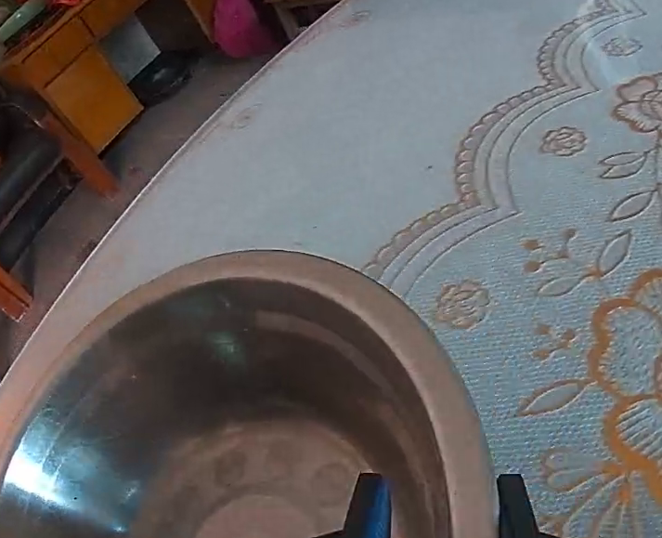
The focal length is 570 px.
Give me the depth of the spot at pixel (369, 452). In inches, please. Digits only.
6.1
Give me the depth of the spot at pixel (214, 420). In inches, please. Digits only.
7.1
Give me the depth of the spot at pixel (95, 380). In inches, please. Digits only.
7.1
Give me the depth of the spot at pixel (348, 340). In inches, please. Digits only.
5.7
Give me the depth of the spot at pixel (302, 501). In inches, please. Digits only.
6.4
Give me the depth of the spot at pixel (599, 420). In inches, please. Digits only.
5.8
